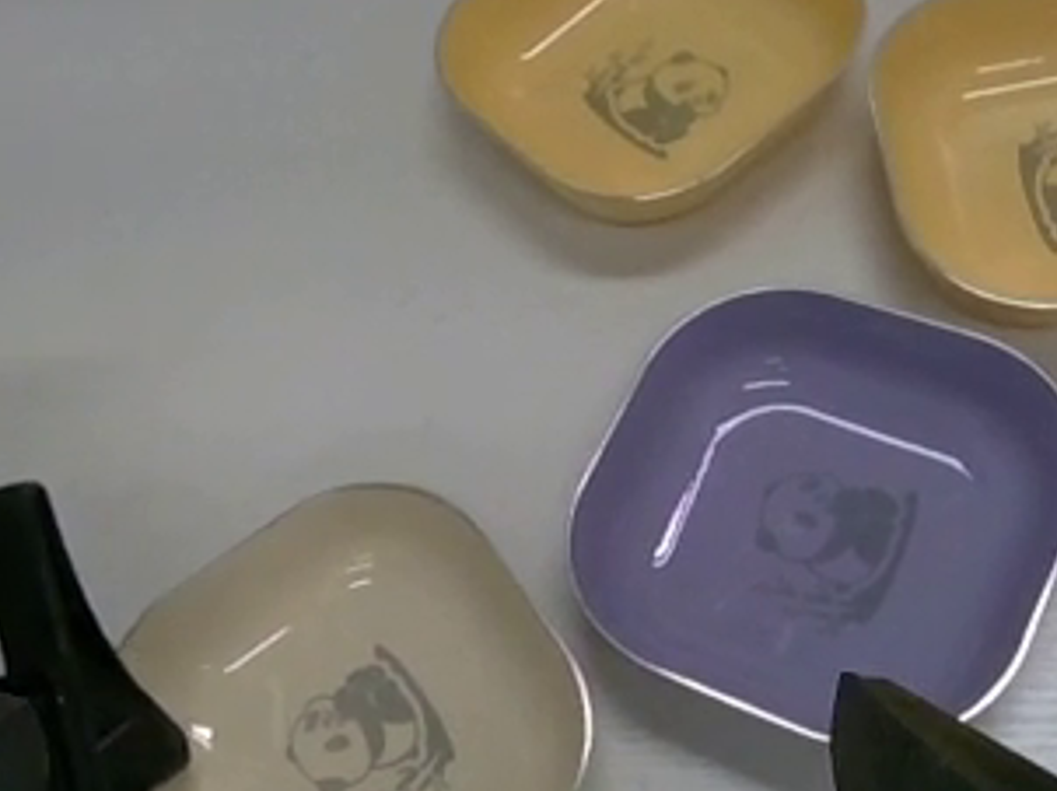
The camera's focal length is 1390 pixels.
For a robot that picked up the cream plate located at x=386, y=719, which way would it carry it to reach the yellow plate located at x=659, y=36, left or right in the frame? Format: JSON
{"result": "right"}
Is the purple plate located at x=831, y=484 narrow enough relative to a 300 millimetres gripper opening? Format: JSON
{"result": true}
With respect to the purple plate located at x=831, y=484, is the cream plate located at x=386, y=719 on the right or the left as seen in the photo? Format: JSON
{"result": "left"}
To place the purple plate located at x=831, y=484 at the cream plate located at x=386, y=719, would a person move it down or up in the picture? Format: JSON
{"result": "down"}
